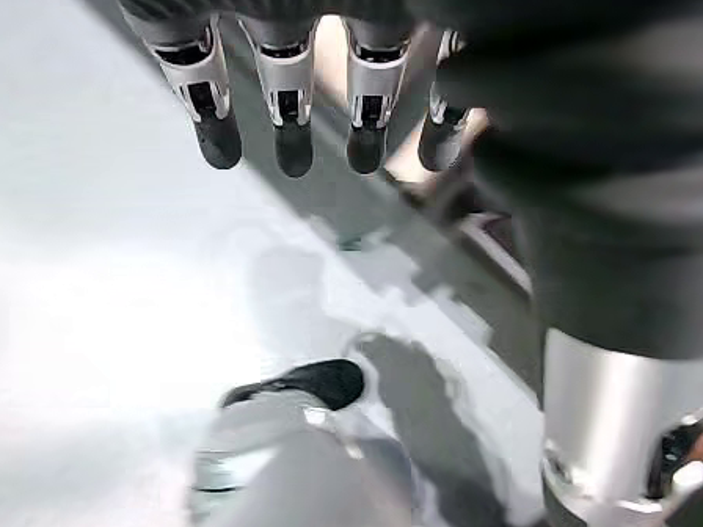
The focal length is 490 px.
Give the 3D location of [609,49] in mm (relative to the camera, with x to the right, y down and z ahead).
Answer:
(22, -19, 47)

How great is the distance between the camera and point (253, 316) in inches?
25.46

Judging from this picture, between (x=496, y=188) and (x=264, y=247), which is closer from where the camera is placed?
(x=496, y=188)

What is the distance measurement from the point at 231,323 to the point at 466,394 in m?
0.326

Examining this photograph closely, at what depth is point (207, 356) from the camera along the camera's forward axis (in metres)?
0.628

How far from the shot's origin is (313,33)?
143mm

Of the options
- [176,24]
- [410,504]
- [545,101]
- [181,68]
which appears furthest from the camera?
[410,504]

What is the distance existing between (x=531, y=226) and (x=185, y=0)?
0.201ft

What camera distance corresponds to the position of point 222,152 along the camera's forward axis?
17.3cm

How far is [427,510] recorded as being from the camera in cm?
60.5

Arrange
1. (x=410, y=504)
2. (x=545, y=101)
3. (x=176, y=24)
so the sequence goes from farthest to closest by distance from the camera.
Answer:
(x=410, y=504) → (x=176, y=24) → (x=545, y=101)

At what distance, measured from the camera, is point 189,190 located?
0.687m

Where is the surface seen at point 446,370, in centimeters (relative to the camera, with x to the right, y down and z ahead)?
(12.5, 14.4, 64.8)

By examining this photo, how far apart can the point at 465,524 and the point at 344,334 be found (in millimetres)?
285

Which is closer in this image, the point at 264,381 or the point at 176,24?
the point at 176,24

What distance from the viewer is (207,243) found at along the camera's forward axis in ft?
2.191

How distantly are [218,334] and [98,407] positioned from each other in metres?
0.178

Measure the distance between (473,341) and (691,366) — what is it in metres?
0.620

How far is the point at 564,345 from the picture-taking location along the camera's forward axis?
0.069 m

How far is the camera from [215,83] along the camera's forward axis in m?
0.148

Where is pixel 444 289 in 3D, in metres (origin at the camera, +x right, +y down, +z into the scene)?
(0.126, 0.038, 0.676)

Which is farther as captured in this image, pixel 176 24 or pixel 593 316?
pixel 176 24

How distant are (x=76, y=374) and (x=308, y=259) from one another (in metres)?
0.339
